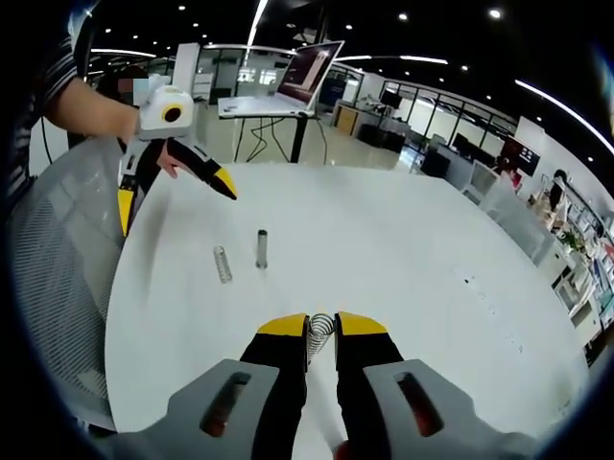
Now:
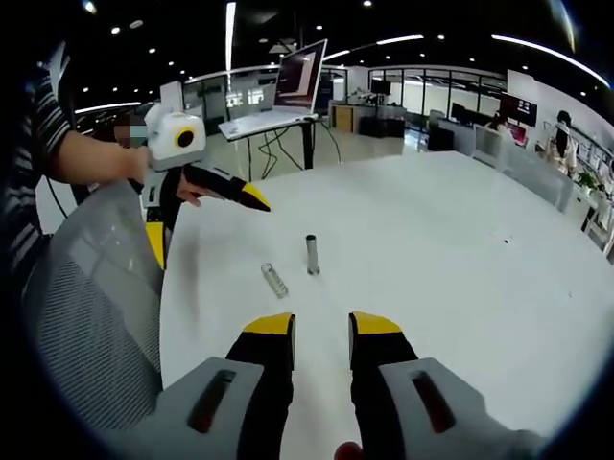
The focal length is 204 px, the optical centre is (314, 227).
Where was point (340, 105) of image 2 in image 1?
[346, 107]
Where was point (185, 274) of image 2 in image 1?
[147, 240]
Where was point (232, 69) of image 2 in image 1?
[253, 45]
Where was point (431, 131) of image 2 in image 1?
[428, 154]
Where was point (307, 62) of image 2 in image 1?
[318, 59]
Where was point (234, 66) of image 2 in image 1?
[255, 43]
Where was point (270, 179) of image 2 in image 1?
[251, 164]
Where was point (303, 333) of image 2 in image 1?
[236, 321]
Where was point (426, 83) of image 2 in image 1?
[437, 108]
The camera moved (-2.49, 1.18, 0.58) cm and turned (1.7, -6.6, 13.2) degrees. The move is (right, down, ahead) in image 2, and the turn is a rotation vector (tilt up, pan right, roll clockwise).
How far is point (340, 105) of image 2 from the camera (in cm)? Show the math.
Same point in image 1: (346, 107)
Lens distortion: too large to triangulate
Depth ≈ 435.6 cm
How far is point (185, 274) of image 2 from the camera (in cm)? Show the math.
Same point in image 1: (147, 240)
Lens distortion: too large to triangulate
Depth ≈ 25.9 cm
